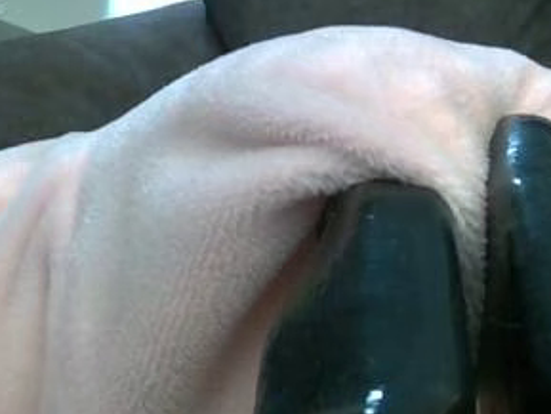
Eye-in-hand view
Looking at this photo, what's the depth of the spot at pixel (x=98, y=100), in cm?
approx. 60.8 centimeters

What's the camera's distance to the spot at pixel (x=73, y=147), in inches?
approx. 4.7 inches

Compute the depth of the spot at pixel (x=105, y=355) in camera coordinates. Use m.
approx. 0.090 meters

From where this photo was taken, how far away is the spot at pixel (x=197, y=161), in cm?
approx. 8.8 centimeters

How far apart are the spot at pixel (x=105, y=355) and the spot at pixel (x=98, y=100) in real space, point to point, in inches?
approx. 21.3 inches

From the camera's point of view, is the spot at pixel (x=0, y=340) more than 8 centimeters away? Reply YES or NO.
YES

